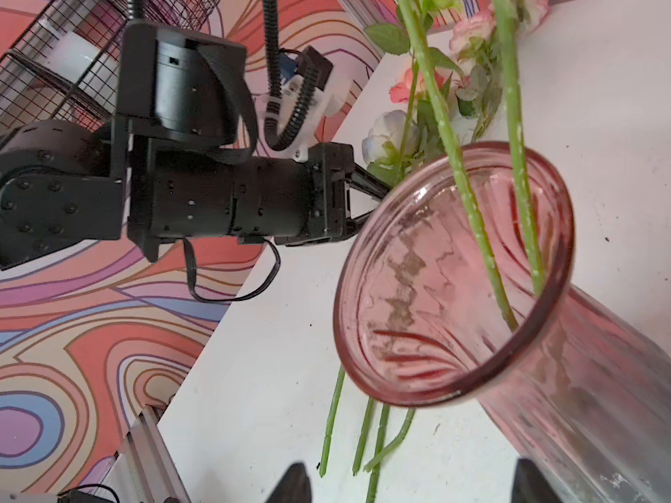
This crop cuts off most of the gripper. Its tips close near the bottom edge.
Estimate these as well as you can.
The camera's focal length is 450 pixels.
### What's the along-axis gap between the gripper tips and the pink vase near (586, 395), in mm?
Roughly 71 millimetres ahead of the tips.

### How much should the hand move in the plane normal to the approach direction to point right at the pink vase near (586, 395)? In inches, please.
Shift 3.0 inches right and 2.0 inches down.

